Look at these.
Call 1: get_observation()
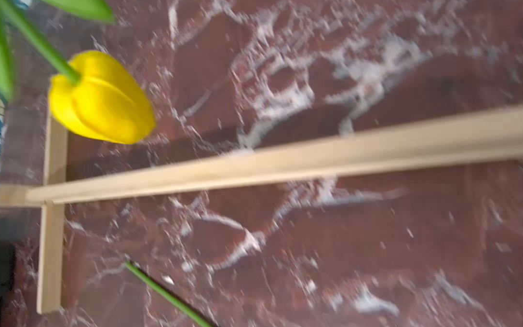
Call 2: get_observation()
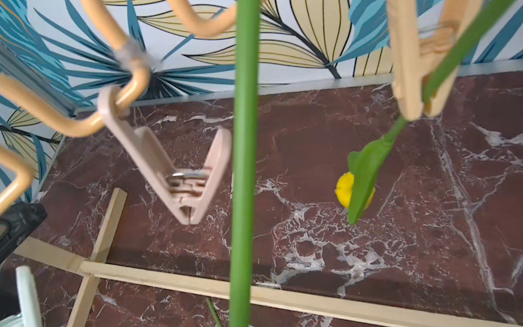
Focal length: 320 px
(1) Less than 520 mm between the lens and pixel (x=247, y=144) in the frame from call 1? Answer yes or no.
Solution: Yes.
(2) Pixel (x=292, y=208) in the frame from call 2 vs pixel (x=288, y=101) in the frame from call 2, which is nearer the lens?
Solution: Pixel (x=292, y=208) in the frame from call 2.
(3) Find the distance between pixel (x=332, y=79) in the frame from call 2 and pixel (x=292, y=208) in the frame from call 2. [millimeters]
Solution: 231 mm.
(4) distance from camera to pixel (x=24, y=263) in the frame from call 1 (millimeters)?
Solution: 464 mm.
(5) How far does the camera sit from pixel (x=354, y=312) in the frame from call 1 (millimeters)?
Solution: 210 mm.
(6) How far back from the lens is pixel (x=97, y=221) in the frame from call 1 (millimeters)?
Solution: 372 mm.
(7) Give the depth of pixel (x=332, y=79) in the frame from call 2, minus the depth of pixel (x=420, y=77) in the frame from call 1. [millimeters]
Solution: 363 mm.
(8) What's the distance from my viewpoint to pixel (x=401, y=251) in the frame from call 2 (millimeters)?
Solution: 400 mm.
